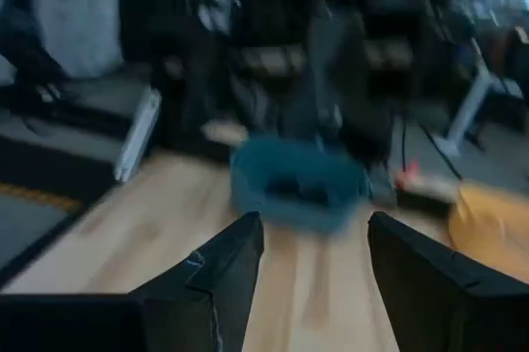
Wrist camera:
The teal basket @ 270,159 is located 34.1 centimetres from the end effector's fingertips.
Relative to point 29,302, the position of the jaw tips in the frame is higher.
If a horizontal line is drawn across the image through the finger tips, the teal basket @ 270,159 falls above it.
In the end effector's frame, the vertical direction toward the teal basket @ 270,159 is down.
